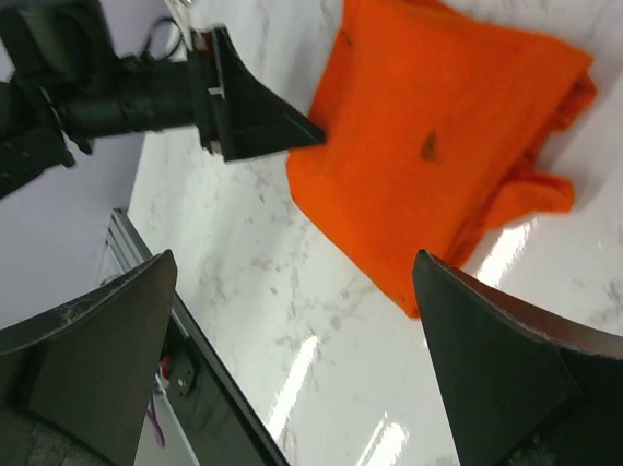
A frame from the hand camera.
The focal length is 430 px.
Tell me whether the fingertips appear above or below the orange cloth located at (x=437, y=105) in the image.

Below

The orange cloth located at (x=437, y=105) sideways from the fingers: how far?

0.10 m right

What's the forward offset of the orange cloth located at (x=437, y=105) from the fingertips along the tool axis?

About 0.16 m

